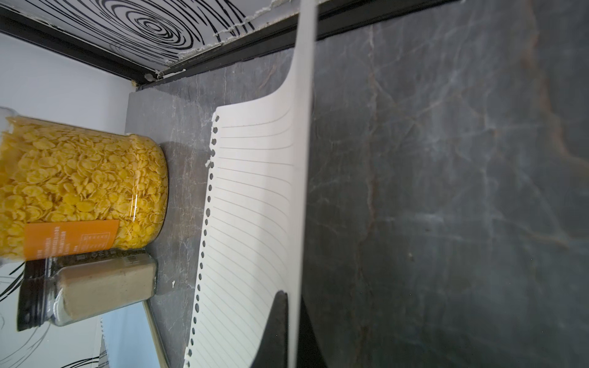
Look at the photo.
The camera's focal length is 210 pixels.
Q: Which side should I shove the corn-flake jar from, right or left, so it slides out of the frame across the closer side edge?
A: right
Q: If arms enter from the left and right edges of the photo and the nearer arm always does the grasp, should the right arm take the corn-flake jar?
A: no
